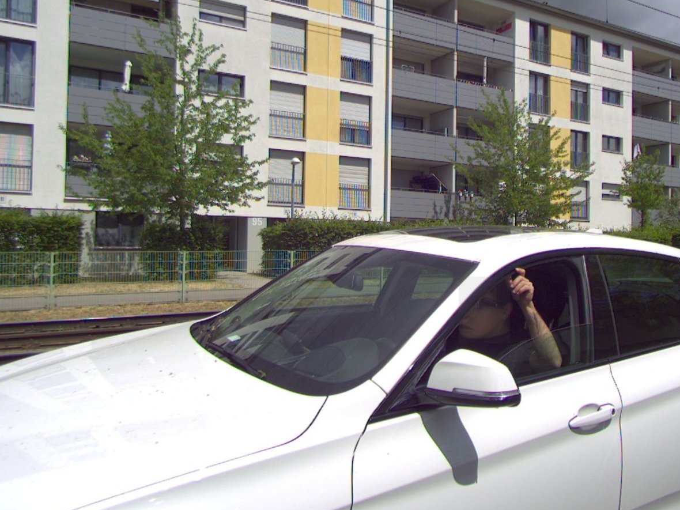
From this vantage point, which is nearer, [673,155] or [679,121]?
[679,121]

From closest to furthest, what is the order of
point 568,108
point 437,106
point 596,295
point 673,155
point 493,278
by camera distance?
point 493,278 < point 596,295 < point 437,106 < point 568,108 < point 673,155

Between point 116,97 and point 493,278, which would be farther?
point 116,97

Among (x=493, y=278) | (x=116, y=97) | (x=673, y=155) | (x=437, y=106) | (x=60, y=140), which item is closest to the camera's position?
(x=493, y=278)

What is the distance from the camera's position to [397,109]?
94.5ft

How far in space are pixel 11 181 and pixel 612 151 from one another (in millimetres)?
30947

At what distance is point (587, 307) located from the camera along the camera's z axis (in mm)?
2277

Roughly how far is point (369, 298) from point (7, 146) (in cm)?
1986

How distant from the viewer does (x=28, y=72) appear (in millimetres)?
19490

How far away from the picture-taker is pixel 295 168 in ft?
79.0

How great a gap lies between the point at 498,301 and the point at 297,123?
22.5 metres

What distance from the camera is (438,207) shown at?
1079 inches

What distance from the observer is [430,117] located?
2919 centimetres

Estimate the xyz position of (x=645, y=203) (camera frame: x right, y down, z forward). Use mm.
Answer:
(16317, -2640, 29612)

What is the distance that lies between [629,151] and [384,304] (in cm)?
3655

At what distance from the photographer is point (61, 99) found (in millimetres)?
19746

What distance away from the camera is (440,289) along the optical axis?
6.91 ft

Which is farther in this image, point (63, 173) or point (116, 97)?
point (63, 173)

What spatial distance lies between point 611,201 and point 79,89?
1132 inches

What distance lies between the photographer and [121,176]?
16676 mm

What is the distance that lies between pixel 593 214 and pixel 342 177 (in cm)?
1657

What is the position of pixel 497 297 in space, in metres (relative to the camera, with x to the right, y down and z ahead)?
(0.65, 0.17, 2.31)

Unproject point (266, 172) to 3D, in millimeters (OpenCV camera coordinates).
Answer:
(-3024, -3287, 23519)
